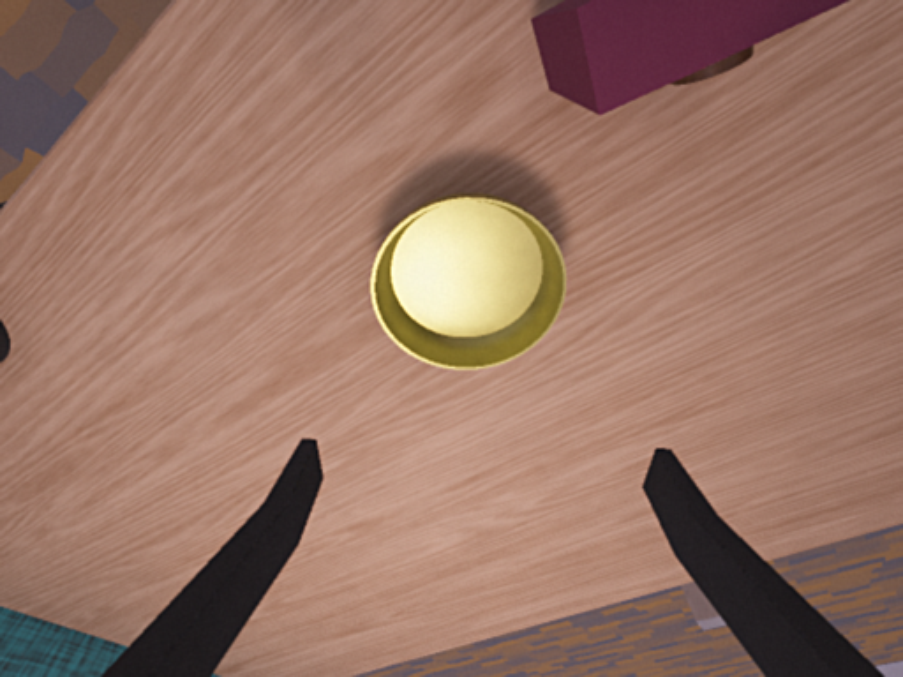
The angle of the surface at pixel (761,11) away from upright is 90°.
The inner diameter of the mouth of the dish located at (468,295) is 11 centimeters.
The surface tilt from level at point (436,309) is 0°.
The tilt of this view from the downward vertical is 36°.
